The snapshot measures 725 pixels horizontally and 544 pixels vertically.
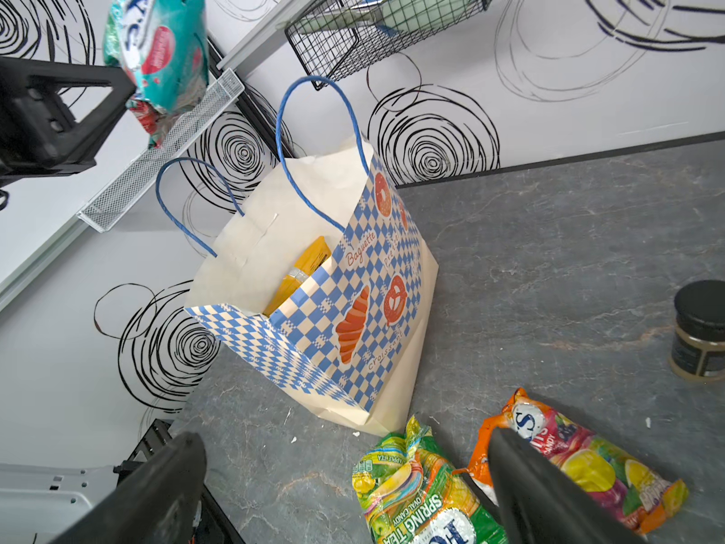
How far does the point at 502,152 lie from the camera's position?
0.634m

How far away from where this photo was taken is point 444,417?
15.52 inches

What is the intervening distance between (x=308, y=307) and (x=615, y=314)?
359 millimetres

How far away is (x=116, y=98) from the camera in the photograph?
0.735 feet

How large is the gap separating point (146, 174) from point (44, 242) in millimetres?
220

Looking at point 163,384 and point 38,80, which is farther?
point 163,384

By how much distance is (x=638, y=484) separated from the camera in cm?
25.6

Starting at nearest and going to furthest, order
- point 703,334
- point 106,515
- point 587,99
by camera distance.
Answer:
point 106,515, point 703,334, point 587,99

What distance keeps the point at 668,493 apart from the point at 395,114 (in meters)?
0.679

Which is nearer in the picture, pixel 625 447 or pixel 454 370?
pixel 625 447

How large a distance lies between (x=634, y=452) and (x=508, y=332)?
157 mm

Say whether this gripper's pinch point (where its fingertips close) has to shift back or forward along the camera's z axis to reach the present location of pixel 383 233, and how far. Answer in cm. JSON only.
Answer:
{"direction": "forward", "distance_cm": 21.1}

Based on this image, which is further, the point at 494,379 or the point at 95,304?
the point at 95,304

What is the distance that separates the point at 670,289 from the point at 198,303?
532 millimetres

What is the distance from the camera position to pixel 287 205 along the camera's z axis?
471 millimetres

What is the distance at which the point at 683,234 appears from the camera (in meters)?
0.384

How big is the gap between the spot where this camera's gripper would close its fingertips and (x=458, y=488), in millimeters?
293

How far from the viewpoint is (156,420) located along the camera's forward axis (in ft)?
2.317

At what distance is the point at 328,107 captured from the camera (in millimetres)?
758

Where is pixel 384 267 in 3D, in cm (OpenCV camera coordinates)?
(2.2, -0.4, 31.0)

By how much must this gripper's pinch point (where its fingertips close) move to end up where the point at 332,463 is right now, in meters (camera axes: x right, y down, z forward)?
(-0.037, 0.204, 0.336)

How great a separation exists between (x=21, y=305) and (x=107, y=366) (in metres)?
0.188

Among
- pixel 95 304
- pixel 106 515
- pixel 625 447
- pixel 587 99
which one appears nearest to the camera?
pixel 106 515

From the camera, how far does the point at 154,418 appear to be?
0.711 m

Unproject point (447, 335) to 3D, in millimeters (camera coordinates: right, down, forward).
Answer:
(125, 88, 460)

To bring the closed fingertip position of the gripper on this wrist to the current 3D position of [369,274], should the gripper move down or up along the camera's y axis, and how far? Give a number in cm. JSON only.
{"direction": "up", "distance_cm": 4.8}

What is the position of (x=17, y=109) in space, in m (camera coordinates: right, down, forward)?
(-0.238, -0.105, 0.195)
